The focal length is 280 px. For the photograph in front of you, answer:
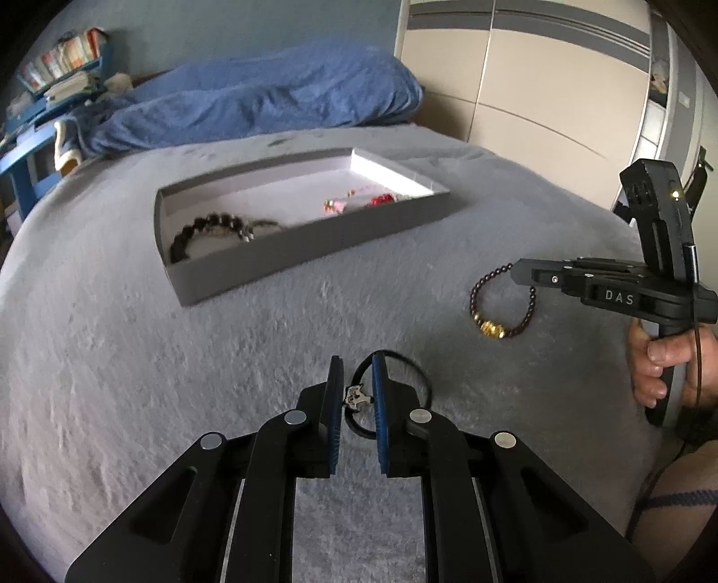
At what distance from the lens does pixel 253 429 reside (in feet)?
0.385

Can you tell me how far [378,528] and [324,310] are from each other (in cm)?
13.5

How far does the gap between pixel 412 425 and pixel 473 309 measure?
0.141m

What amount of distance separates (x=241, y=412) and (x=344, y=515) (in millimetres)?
71

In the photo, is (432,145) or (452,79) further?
(452,79)

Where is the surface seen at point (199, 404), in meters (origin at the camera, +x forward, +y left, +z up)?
(0.122, 0.086, -0.057)

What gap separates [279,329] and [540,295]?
0.224m

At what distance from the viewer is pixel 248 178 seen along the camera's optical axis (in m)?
0.314

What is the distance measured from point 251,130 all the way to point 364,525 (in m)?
0.972

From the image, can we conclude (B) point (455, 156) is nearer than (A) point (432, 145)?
Yes

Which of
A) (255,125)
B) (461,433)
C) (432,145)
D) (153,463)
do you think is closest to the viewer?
(461,433)

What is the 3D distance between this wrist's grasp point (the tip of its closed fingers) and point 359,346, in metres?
0.033

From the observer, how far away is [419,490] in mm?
101

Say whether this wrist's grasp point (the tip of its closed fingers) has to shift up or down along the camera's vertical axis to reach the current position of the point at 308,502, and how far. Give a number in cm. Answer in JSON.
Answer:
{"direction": "down", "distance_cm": 5.4}

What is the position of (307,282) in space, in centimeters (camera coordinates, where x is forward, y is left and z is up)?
(20.2, 3.8, 1.0)

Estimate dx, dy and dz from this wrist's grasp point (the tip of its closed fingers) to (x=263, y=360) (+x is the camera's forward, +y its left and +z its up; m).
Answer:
(0.018, 0.055, -0.002)

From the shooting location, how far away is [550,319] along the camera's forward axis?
7.66 inches

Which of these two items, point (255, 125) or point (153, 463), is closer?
point (153, 463)

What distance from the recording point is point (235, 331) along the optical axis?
16.1 cm

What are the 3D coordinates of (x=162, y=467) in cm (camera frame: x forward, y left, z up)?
(9.1, 9.7, -8.4)

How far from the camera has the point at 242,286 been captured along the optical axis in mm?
192

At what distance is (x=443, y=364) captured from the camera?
0.516ft

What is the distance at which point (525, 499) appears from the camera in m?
0.041

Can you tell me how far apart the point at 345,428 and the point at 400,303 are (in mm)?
99

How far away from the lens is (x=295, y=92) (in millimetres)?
779

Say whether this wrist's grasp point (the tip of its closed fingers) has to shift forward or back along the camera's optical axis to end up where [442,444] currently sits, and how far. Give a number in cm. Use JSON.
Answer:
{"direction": "back", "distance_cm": 6.6}

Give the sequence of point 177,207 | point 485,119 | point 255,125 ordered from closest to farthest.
point 177,207
point 255,125
point 485,119
